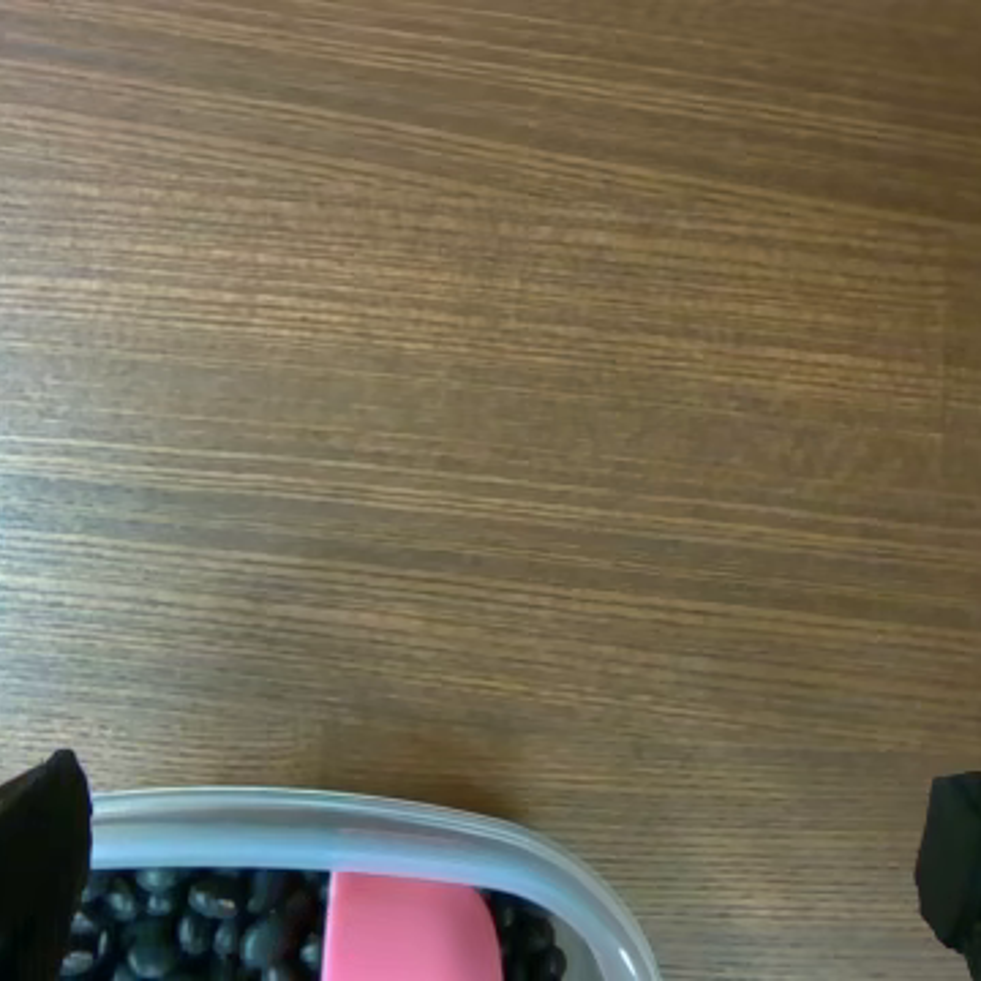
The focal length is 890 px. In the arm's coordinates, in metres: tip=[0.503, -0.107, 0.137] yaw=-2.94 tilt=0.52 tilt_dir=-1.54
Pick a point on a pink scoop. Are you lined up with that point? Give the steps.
Pink scoop: at (410, 927)
Spot straight below the gripper: (468, 664)
Offset right in the image ≈ -0.013 m
Offset up in the image ≈ -0.043 m
Image right, in the arm's axes = (cos(yaw), sin(yaw)) = (cos(-2.94), sin(-2.94)) = (-0.980, -0.200)
Image up, in the arm's axes = (-sin(yaw), cos(yaw)) = (0.200, -0.980)
Move = offset right × image right + offset up × image up = -0.013 × (-0.980, -0.200) + (-0.043) × (0.200, -0.980) = (0.004, 0.045) m
Goal = tip + move = (0.503, -0.107) + (0.004, 0.045) = (0.507, -0.062) m
Distance to move = √(0.004² + 0.045²) = 0.045 m
Lined up (within 0.02 m)? 0.045 ≥ 0.02, so no
